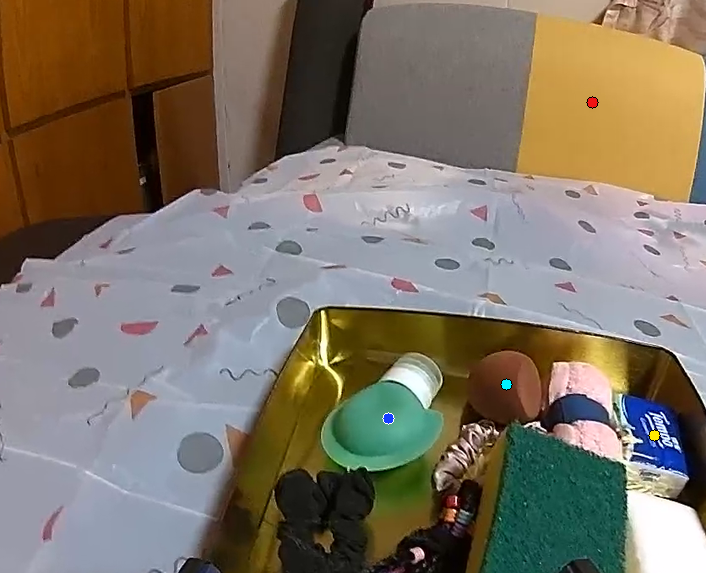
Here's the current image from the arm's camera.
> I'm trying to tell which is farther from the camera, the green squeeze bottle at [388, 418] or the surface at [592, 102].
The surface at [592, 102]
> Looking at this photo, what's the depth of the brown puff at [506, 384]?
0.296 meters
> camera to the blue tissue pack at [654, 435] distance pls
0.288 meters
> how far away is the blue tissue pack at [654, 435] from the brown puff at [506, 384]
0.110 meters
